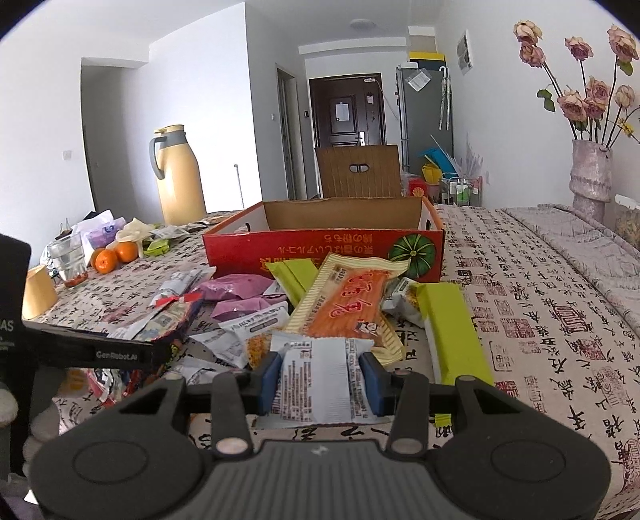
(1) Point to the open red box, then give the depth in centimetres.
Solution: [320, 248], 36.4 centimetres
(2) Give a pixel on a white packet, and its distance along the optical axis in centimetres.
Solution: [316, 384], 11.8 centimetres
